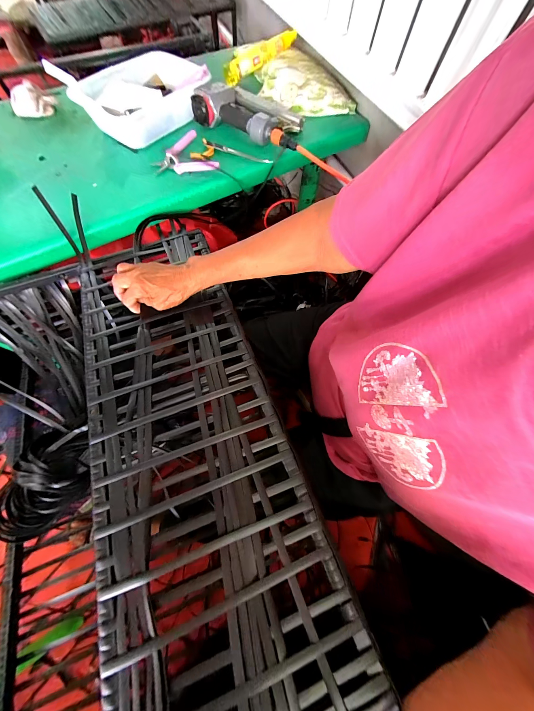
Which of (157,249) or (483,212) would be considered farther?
(157,249)

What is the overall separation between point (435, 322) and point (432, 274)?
0.048m

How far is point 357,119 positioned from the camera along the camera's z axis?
60.0 cm

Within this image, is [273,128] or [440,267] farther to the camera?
[273,128]

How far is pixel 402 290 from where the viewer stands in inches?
9.00

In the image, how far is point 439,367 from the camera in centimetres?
17.2

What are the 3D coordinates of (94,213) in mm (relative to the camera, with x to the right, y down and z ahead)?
(-355, -294, 480)

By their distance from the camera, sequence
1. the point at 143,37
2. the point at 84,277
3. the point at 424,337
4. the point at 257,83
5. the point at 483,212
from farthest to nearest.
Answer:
1. the point at 143,37
2. the point at 257,83
3. the point at 84,277
4. the point at 424,337
5. the point at 483,212

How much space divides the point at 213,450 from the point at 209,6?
1392 mm

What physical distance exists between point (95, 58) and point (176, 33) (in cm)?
30.3

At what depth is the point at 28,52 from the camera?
1.452 metres

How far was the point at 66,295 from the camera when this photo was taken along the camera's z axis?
48.3 centimetres

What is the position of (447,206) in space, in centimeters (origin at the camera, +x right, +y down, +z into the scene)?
(12.2, -10.1, 15.8)

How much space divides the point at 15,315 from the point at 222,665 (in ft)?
2.139

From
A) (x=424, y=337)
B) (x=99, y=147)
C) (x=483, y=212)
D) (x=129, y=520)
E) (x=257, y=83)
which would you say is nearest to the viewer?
(x=483, y=212)

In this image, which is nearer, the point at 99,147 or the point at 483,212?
the point at 483,212

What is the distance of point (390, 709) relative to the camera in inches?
7.78

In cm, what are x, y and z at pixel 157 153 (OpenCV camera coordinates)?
(-25.1, -46.3, 53.4)

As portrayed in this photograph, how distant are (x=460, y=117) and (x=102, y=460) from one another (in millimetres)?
452

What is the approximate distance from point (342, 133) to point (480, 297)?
2.233 ft

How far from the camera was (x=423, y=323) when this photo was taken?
0.186 m

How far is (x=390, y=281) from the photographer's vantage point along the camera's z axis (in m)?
0.237

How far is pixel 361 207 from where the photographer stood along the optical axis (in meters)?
0.224
